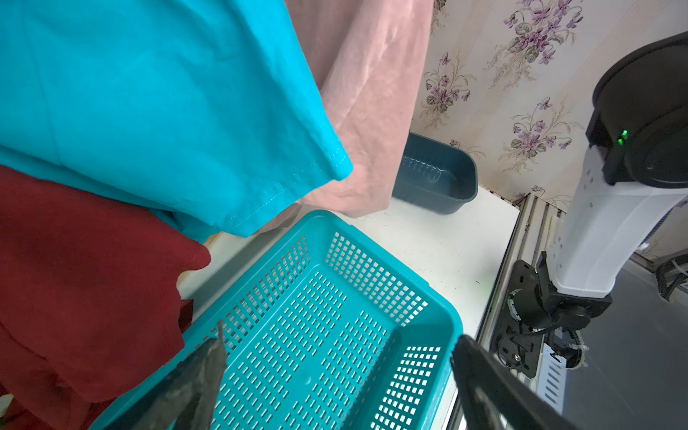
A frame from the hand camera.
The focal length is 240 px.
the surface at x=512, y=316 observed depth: 17 in
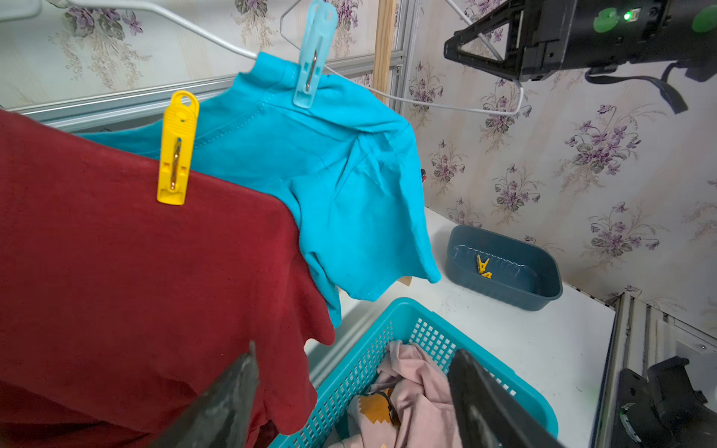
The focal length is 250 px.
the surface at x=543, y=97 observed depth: 23 in
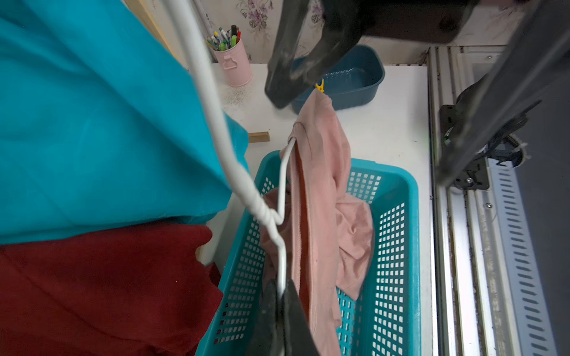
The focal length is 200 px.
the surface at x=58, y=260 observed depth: 5 in
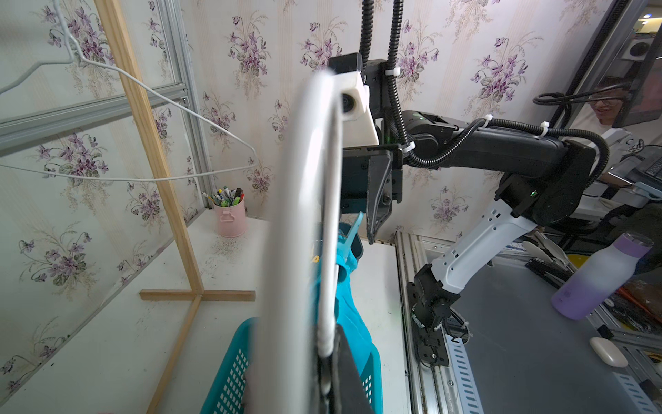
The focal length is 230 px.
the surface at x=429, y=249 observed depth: 31 in
